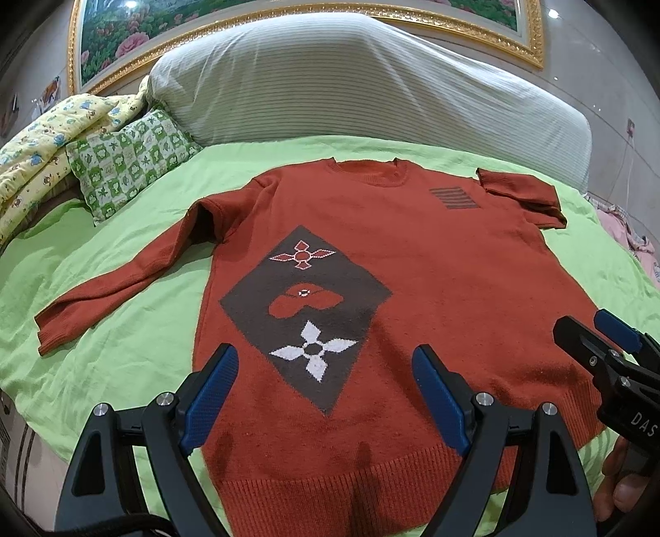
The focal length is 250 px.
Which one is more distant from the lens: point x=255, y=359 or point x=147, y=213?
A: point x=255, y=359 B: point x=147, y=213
B
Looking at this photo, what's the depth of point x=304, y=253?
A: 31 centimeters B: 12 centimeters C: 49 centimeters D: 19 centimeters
A
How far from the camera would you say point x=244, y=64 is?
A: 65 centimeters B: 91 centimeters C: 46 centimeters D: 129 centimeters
C
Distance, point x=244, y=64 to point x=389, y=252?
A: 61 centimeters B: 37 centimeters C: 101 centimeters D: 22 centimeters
A
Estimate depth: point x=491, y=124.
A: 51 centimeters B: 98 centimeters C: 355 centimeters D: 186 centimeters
A
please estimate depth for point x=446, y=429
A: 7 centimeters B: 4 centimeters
A
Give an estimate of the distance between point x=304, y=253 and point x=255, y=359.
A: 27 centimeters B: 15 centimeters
B
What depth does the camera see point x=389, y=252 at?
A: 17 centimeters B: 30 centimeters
B
